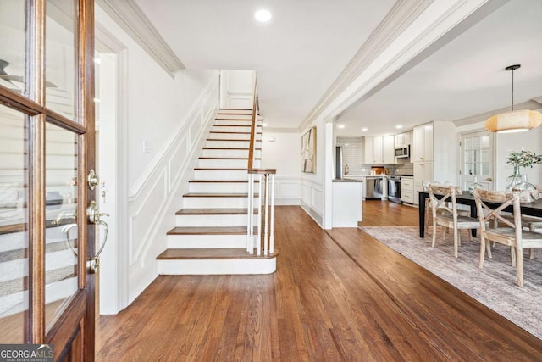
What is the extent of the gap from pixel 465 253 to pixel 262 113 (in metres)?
4.35

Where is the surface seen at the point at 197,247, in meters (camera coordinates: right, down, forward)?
(-0.81, 0.73, 2.74)

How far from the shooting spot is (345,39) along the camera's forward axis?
2414mm

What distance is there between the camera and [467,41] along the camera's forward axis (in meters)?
2.56

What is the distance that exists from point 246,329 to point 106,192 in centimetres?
140

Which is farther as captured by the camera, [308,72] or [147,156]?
[308,72]

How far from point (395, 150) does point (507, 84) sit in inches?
190

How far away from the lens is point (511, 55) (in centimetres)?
286

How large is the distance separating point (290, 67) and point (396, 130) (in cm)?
632

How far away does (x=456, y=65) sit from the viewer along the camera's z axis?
316 centimetres

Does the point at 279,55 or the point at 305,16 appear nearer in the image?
the point at 305,16

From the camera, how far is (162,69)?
2666 millimetres

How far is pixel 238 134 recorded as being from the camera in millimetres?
4848

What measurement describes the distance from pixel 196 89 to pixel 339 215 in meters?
3.37

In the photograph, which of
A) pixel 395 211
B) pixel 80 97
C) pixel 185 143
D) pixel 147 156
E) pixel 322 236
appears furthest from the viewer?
pixel 395 211

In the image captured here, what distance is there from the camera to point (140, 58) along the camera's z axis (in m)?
2.19

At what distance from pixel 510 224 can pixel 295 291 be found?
7.05ft

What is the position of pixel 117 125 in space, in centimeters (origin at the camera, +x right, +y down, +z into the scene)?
(-115, -41, 185)

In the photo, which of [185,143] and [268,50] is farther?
[185,143]

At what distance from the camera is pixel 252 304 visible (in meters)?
1.97

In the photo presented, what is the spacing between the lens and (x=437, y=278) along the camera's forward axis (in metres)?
2.45

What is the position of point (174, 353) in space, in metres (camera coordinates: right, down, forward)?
(-0.56, 1.01, 1.45)

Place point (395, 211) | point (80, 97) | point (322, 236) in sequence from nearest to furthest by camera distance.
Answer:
point (80, 97)
point (322, 236)
point (395, 211)
